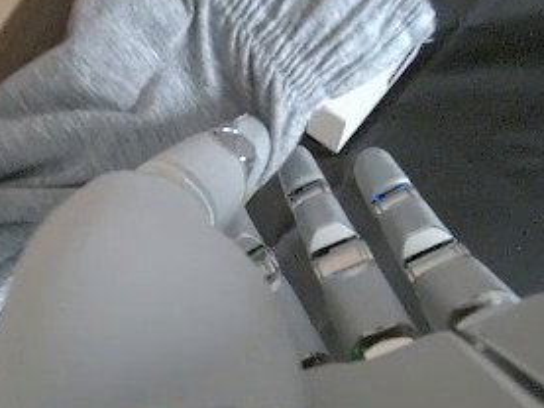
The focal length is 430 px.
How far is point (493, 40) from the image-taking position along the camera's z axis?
54.8 cm

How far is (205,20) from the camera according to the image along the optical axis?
137 mm

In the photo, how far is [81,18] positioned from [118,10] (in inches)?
0.48

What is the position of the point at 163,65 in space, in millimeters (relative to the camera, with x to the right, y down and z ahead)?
(-34, -39, 138)

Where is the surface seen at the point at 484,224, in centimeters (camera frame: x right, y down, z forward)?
(20.4, 2.3, 48.7)

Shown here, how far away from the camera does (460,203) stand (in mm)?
496

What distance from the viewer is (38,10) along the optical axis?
147 millimetres

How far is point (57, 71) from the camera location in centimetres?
12.9

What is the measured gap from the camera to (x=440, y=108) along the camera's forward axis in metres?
0.531

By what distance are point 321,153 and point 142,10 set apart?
0.401 m

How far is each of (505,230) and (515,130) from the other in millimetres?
100

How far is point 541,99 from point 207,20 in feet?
1.584

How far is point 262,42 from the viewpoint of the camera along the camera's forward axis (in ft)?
0.451

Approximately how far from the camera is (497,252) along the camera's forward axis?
1.563 feet

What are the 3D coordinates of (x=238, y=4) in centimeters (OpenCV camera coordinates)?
(-1.1, -5.3, 13.7)

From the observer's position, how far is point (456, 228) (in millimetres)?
487
